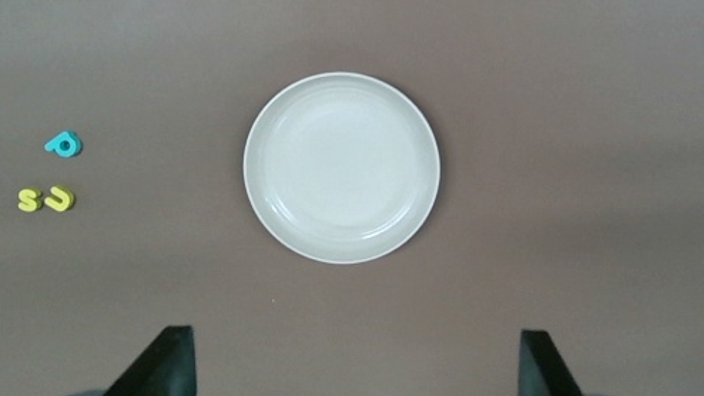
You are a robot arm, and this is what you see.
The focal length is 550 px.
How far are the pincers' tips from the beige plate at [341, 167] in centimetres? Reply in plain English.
41.6 centimetres, roughly.
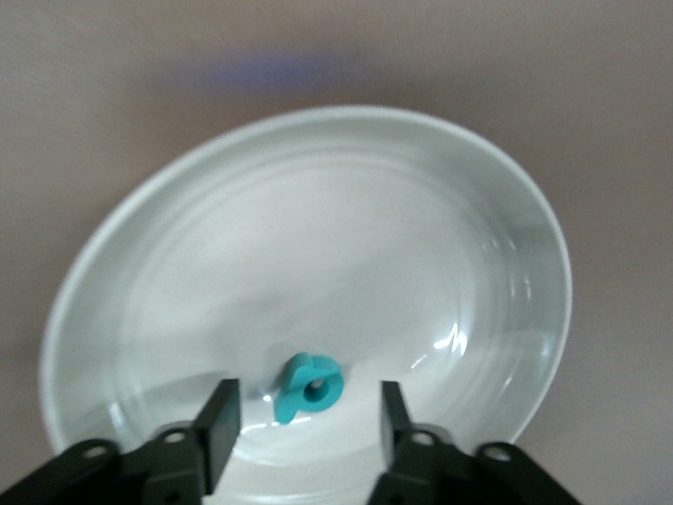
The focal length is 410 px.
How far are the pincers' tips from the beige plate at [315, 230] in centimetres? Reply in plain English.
7.0 centimetres, roughly.
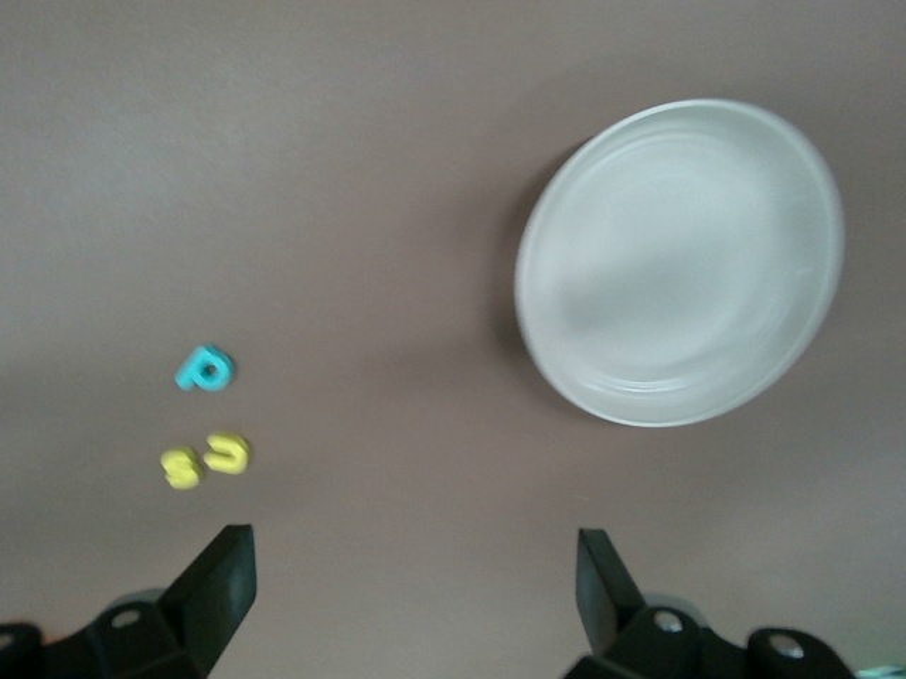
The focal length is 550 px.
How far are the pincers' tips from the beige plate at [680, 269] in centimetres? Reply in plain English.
25.8 centimetres, roughly.
